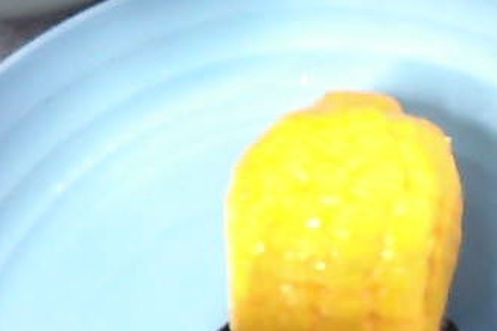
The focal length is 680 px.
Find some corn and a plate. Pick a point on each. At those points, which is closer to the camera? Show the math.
Corn: pixel (344, 199), depth: about 10.1 cm
Plate: pixel (32, 272), depth: about 15.3 cm
Compare the depths: 10.1 < 15.3
Closer to the camera: corn
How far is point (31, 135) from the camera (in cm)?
15.0
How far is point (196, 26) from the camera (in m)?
0.142
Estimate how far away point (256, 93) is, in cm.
14.6
